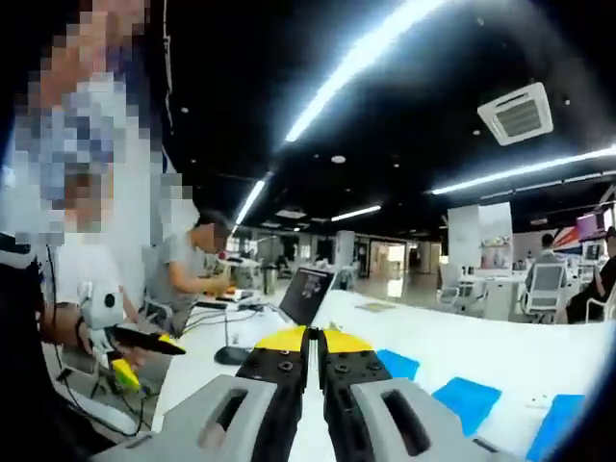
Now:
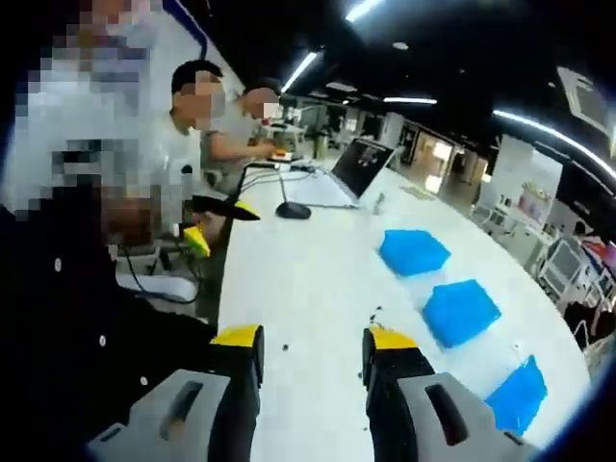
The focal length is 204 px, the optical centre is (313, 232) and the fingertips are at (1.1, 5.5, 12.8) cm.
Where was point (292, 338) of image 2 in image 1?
out of view
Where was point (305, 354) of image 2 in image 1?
out of view
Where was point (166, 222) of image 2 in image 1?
[95, 351]
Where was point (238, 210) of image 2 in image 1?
[163, 344]
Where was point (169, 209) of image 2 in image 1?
[93, 336]
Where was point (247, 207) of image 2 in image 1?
[171, 341]
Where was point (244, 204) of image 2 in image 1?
[174, 341]
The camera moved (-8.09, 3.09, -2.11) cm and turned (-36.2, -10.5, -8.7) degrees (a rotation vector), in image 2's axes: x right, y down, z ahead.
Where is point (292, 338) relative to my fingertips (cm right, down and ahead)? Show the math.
In image 1: out of view, so can't triangulate
Depth ≈ 26.1 cm
Right of the camera ≈ -2.9 cm
Down from the camera ≈ 15.2 cm
From the fingertips = (right, down, depth) − fingertips = (-2.9, 15.2, 26.1) − (1.1, 5.5, 12.8) = (-4.0, 9.7, 13.3) cm
Between the fingers? no
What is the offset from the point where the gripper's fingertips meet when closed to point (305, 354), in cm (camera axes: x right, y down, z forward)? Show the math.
In image 1: out of view, so can't triangulate
Depth ≈ 24.2 cm
Right of the camera ≈ -1.0 cm
Down from the camera ≈ 16.7 cm
From the fingertips = (right, down, depth) − fingertips = (-1.0, 16.7, 24.2) − (1.1, 5.5, 12.8) = (-2.1, 11.2, 11.4) cm
Between the fingers? no
